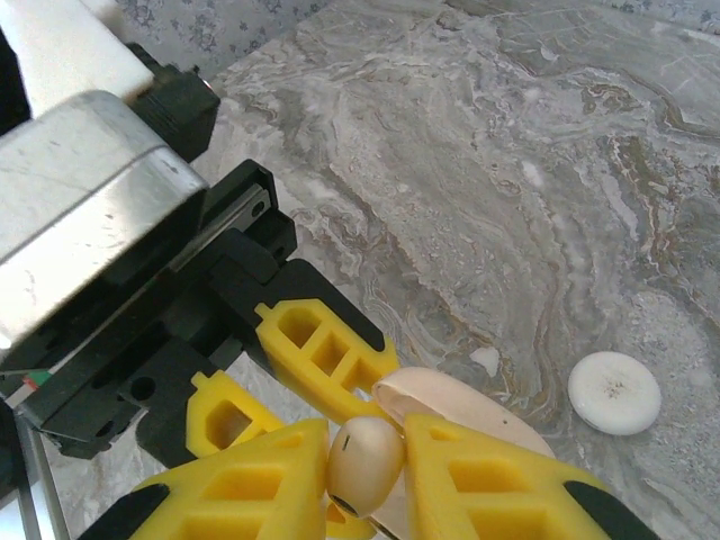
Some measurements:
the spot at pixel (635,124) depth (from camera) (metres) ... 0.39
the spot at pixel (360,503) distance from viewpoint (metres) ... 0.09
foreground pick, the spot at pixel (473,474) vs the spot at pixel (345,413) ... spot at pixel (473,474)
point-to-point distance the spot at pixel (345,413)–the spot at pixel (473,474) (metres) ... 0.06
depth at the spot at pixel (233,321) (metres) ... 0.13
